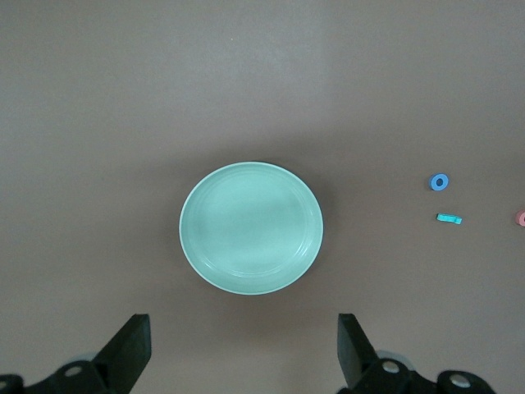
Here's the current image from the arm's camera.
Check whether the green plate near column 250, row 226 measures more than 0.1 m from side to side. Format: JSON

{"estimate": true}

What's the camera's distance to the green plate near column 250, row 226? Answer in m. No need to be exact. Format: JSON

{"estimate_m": 0.46}

